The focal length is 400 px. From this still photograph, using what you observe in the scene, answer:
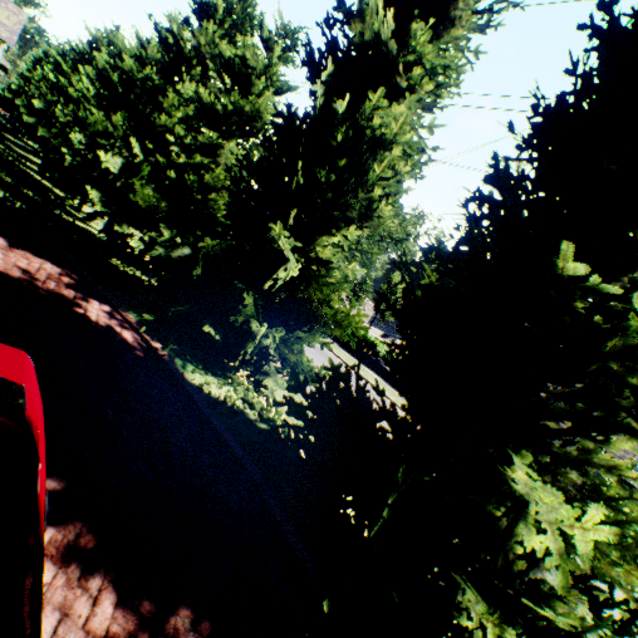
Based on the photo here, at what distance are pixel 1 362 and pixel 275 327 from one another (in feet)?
17.7

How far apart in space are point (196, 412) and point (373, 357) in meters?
22.1

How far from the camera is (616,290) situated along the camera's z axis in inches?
130

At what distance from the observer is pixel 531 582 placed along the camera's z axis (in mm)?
3987

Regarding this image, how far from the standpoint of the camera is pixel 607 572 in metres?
3.47

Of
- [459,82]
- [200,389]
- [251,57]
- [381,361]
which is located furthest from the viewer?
[381,361]

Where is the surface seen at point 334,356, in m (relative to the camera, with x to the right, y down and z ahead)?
(0.97, 2.23, 24.74)

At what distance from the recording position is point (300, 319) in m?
8.69

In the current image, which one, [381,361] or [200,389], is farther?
[381,361]

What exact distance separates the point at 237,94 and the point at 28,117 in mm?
27398

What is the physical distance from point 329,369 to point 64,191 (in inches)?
829

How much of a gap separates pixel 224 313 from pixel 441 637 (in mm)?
6422

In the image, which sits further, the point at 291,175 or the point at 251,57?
the point at 251,57

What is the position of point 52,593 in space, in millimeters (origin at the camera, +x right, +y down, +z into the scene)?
(-1890, 1938, 2977)

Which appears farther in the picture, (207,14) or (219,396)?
(207,14)

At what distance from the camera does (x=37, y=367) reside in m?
4.77

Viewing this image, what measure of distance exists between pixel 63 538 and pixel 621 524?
464cm

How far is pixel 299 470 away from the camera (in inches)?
180

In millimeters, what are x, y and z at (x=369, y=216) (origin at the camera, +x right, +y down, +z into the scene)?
(1040, -2100, 8092)

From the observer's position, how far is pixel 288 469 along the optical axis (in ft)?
19.4

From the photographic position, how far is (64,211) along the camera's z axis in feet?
52.1

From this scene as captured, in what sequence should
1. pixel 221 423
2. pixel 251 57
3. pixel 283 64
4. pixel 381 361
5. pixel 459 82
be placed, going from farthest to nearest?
pixel 381 361 → pixel 283 64 → pixel 251 57 → pixel 459 82 → pixel 221 423

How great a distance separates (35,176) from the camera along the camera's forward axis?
878 inches
